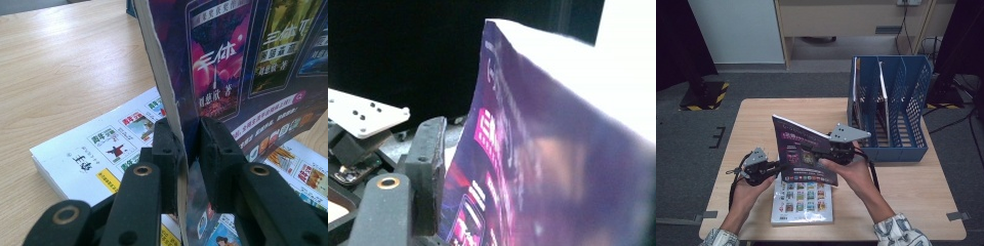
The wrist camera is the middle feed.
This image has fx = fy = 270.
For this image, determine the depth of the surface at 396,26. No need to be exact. approximately 118 cm
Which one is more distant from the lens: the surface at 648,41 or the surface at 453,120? the surface at 453,120
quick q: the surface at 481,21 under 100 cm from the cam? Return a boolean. false
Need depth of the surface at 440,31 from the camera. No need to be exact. approximately 131 cm
